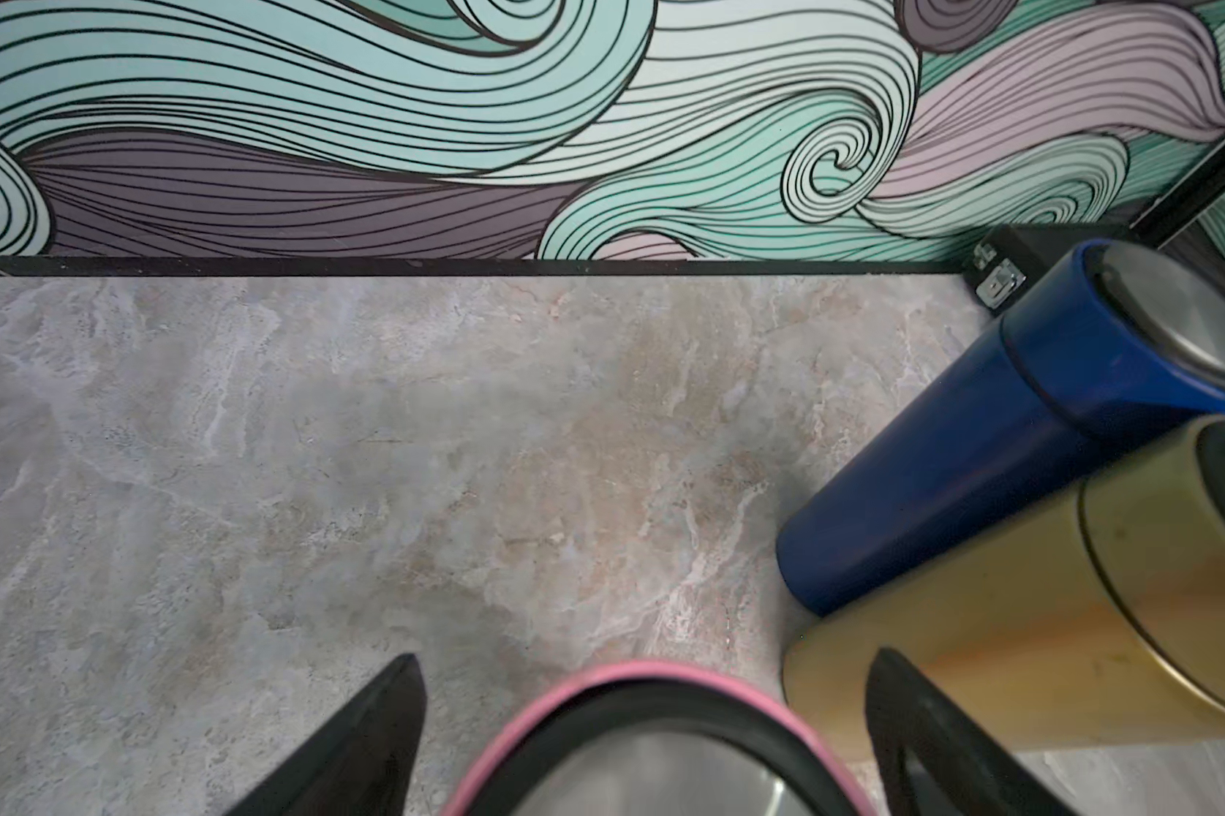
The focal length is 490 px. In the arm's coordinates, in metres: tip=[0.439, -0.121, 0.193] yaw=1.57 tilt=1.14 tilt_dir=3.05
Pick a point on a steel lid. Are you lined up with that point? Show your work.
Steel lid: at (1193, 327)
Going straight down, the gripper lands at: (575, 746)
Gap right in the image: about 0.154 m
Gap up in the image: about 0.080 m
Image right, in the arm's axes = (cos(yaw), sin(yaw)) = (cos(1.57), sin(1.57)) = (0.001, 1.000)
Image up, in the arm's axes = (-sin(yaw), cos(yaw)) = (-1.000, 0.001)
Move = gap right * image right + gap up * image up = 0.154 * (0.001, 1.000) + 0.080 * (-1.000, 0.001) = (-0.080, 0.154) m
Target = tip + move = (0.439, -0.121) + (-0.080, 0.154) = (0.359, 0.033) m
Distance to move = sqrt((-0.080)^2 + 0.154^2) = 0.174 m
Lined up (within 0.02 m)? 0.174 >= 0.02, so no
